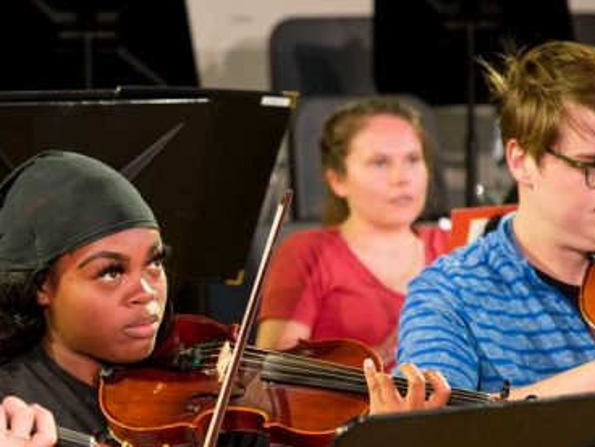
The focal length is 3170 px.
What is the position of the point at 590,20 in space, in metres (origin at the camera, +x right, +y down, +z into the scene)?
(1.13, -0.78, 12.23)

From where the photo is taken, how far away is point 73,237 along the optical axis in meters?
4.53

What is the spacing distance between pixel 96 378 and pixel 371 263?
3667mm

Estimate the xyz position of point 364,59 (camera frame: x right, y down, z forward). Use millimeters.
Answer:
(249, -609, 11776)

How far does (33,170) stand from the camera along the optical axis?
470 centimetres

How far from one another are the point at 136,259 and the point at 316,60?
715cm

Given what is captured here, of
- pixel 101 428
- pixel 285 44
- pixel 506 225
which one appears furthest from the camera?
pixel 285 44

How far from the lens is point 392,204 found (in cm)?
822

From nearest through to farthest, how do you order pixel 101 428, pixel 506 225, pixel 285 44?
pixel 101 428 → pixel 506 225 → pixel 285 44

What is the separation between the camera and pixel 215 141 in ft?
19.7

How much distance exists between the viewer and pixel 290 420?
4648mm

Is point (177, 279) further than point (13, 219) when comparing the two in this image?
Yes

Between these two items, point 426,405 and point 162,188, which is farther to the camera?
point 162,188

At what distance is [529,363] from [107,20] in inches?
192

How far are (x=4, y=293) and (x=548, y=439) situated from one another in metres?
1.32

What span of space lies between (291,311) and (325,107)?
2818 mm

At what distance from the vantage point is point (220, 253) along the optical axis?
6.24 m

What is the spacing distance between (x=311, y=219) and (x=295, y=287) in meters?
2.41

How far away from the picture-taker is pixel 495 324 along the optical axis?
5050mm

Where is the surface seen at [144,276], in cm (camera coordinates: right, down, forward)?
(-22, 8, 458)

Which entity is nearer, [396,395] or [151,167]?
[396,395]

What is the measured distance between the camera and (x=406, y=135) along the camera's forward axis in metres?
8.39

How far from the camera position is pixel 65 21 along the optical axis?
9693 millimetres
